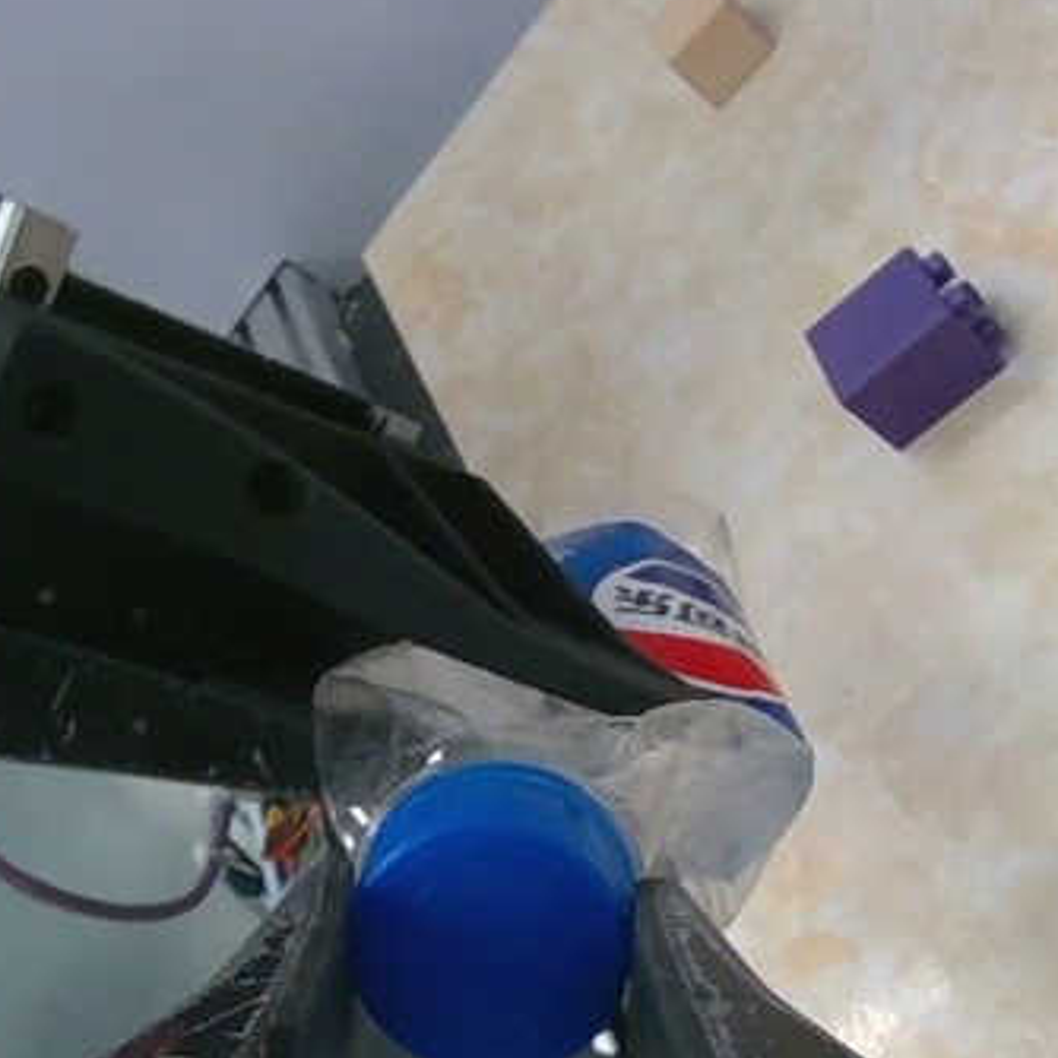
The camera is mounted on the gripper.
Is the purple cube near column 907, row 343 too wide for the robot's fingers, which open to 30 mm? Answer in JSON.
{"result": true}
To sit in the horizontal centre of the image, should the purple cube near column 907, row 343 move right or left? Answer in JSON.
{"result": "left"}
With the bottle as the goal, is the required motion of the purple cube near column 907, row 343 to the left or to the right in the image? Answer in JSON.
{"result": "left"}
